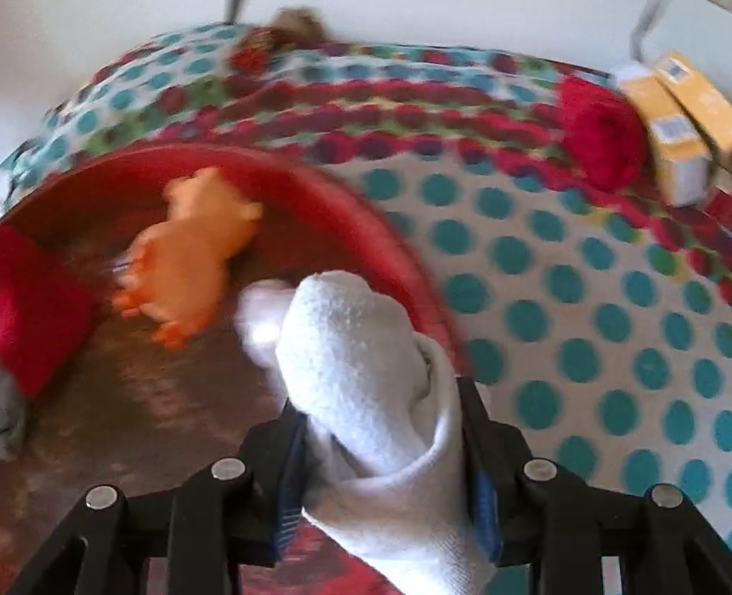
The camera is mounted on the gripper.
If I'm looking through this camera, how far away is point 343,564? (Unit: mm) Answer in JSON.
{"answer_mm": 156}

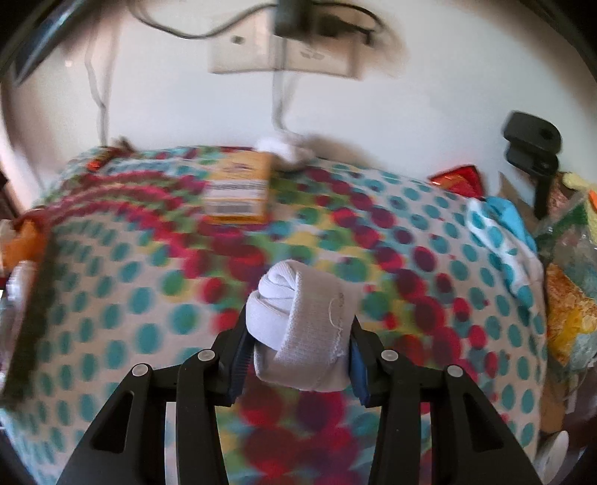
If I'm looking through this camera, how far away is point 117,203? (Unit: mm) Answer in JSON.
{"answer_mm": 223}

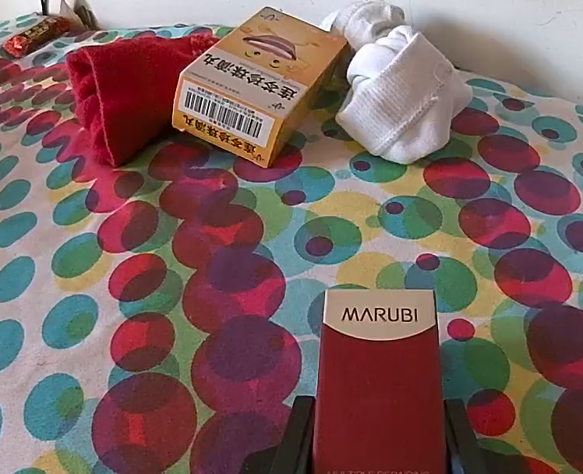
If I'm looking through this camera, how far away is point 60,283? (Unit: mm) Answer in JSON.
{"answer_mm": 177}

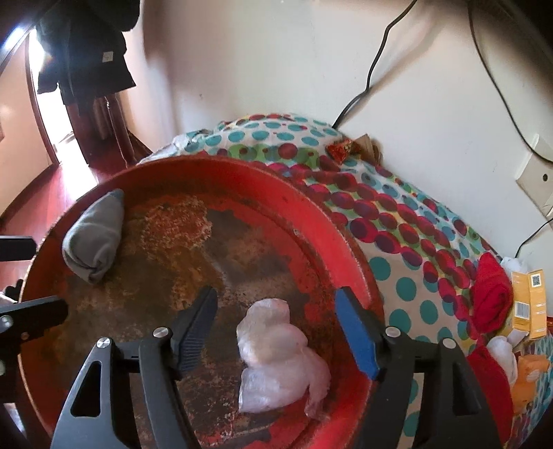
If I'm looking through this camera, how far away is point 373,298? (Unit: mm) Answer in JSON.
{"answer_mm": 123}

